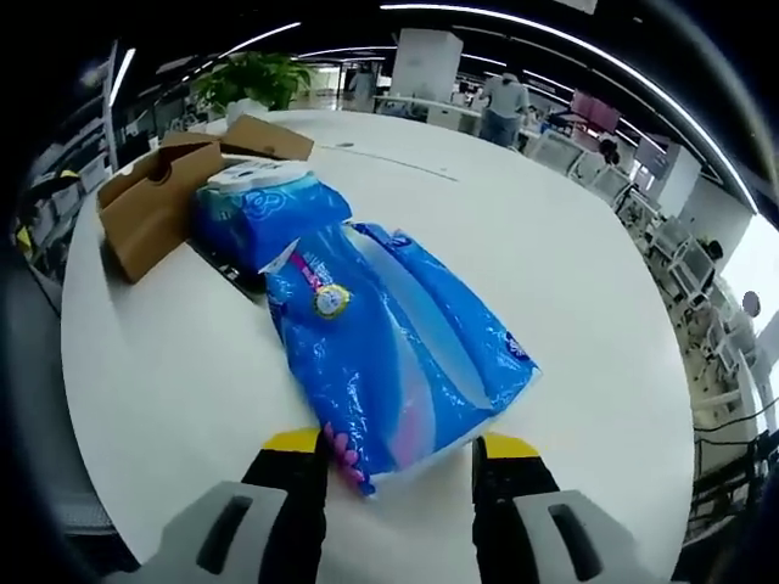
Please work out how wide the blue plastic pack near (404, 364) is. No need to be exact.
approx. 8 cm
